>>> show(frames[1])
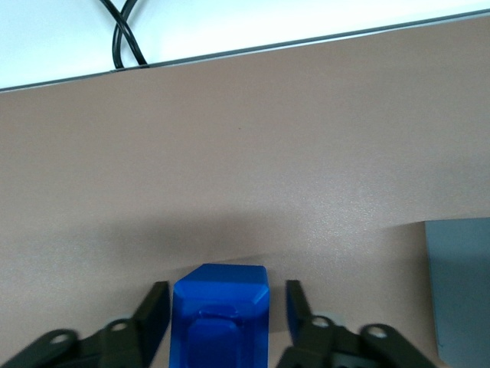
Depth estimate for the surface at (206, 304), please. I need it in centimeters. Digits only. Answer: 12.9
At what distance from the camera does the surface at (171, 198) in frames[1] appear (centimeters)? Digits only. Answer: 21.9
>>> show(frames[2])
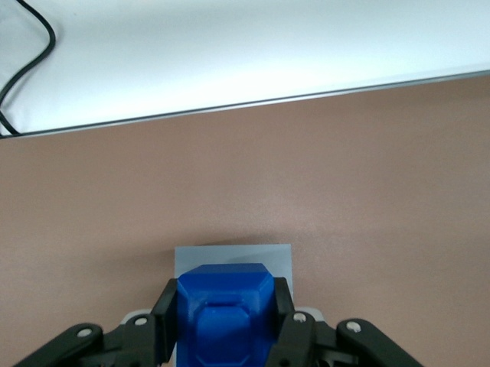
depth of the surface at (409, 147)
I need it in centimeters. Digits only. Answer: 33.8
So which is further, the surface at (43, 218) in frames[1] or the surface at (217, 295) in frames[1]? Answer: surface at (43, 218) in frames[1]
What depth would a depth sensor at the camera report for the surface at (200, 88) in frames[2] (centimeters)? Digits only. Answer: 35.3
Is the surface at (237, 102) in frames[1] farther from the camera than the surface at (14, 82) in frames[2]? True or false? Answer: False
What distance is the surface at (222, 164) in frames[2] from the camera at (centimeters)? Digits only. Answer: 33.1
